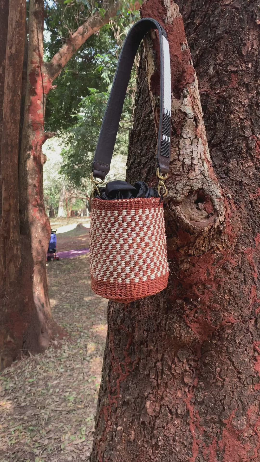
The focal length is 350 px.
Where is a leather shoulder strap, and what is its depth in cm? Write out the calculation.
Location: (120, 97)
Edges: (102, 179), (152, 19)
Size in the image = √((152 - 102)² + (179 - 19)²) = 168 px
True size ≈ 31.9 cm
Distance from the camera = focal length · true size / size in the image = 350 · 31.9 / 168 = 66.5 cm
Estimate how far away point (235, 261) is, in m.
0.709
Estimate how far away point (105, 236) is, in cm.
60.4
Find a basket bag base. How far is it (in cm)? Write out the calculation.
Location: (127, 248)
Edges: (127, 199), (128, 302)
Size in the image = √((128 - 127)² + (302 - 199)²) = 103 px
True size ≈ 17.5 cm
Distance from the camera = focal length · true size / size in the image = 350 · 17.5 / 103 = 59.5 cm
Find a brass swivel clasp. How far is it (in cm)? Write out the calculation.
Location: (162, 184)
Edges: (158, 167), (163, 196)
Size in the image = √((163 - 158)² + (196 - 167)²) = 29 px
True size ≈ 5.3 cm
Distance from the camera = focal length · true size / size in the image = 350 · 5.3 / 29 = 64.0 cm
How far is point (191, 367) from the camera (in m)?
0.742
